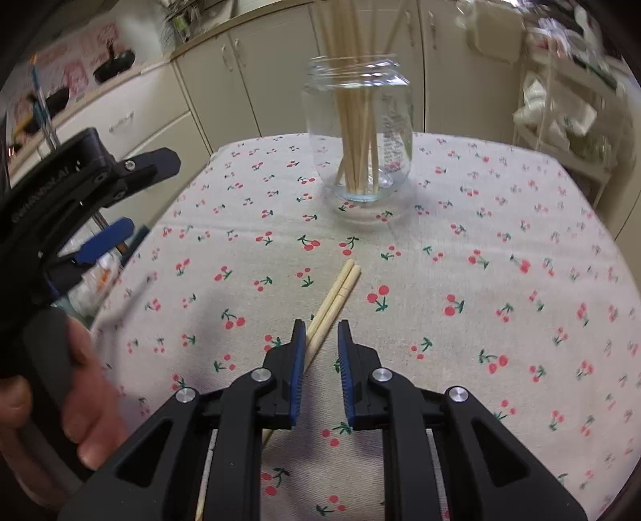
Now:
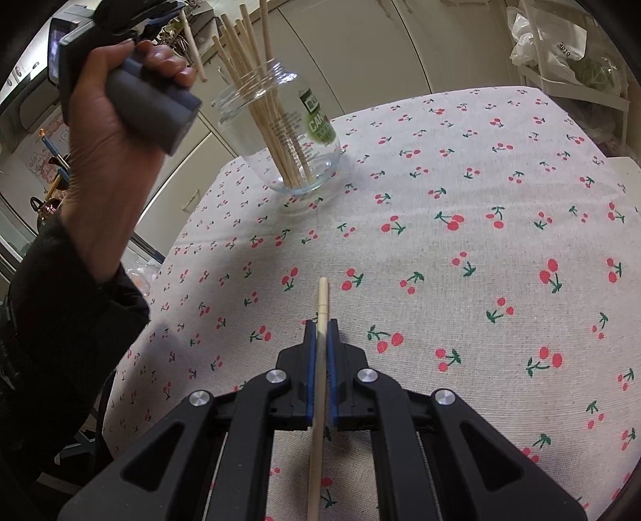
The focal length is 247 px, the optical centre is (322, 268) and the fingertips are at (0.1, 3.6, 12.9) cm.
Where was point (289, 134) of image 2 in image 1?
[372, 136]
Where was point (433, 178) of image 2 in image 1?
[496, 221]
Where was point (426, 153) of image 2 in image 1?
[484, 196]
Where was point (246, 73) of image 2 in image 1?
[350, 56]
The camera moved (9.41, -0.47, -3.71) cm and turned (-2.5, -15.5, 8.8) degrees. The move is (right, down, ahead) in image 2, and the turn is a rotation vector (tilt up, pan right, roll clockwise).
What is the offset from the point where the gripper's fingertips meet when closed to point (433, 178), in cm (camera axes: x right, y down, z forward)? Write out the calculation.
In image 1: (496, 221)
Lens distortion: too large to triangulate
Depth by eye ≈ 15.3 cm
Right of the camera ≈ 7.8 cm
Down from the camera ≈ -6.4 cm
Offset = (right, down, depth) - fingertips = (7.8, -6.4, 15.3) - (0.1, 3.6, 12.9) = (7.7, -10.0, 2.4) cm
If I closed now, would that point be between the fingertips? no
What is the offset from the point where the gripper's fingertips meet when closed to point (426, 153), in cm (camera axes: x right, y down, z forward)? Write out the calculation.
In image 1: (484, 196)
Lens distortion: too large to triangulate
Depth by eye ≈ 17.1 cm
Right of the camera ≈ 8.4 cm
Down from the camera ≈ -9.3 cm
Offset = (right, down, depth) - fingertips = (8.4, -9.3, 17.1) - (0.1, 3.6, 12.9) = (8.3, -12.9, 4.2) cm
If I closed now, would that point be between the fingertips? no
